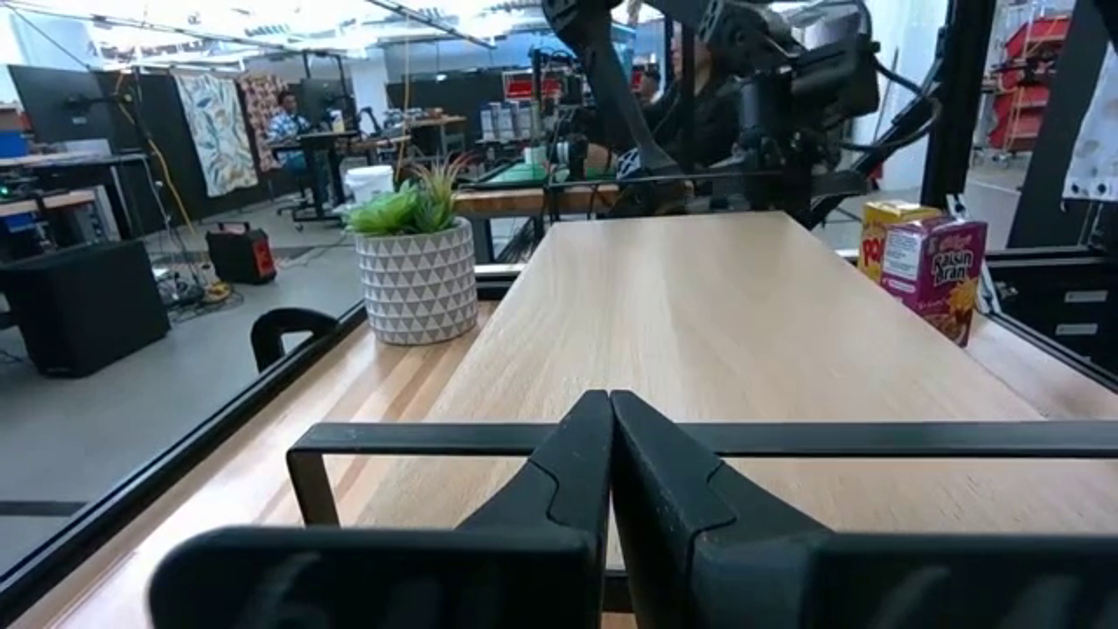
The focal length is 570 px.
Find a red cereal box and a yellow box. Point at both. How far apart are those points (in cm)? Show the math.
Red cereal box: pixel (933, 245), depth: about 49.2 cm
Yellow box: pixel (886, 212), depth: about 56.7 cm
Gap across the image: about 4.3 cm
Depth gap = 56.7 - 49.2 = 7.5 cm
Straight-line distance = sqrt(gap across the image^2 + depth gap^2) = sqrt(4.3^2 + 7.5^2) = 8.6 cm
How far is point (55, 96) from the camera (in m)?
3.512
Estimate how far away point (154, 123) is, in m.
4.370
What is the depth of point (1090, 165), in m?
3.230
